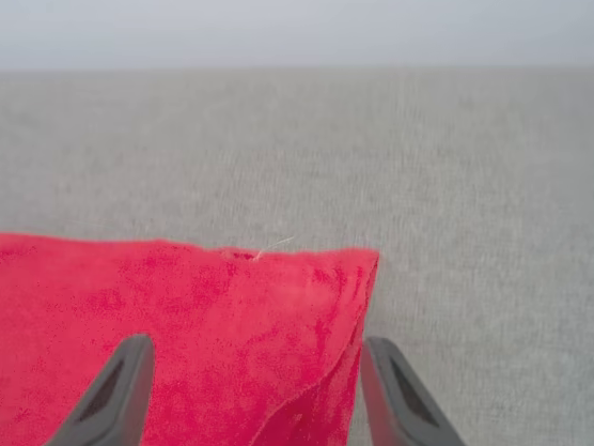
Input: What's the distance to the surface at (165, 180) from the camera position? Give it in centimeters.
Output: 31.4
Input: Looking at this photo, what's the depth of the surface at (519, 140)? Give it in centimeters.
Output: 32.2
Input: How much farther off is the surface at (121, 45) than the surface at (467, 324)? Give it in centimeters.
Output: 34.9
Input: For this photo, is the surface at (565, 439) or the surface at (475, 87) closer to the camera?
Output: surface at (565, 439)
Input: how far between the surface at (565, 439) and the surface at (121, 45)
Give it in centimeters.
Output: 56.6
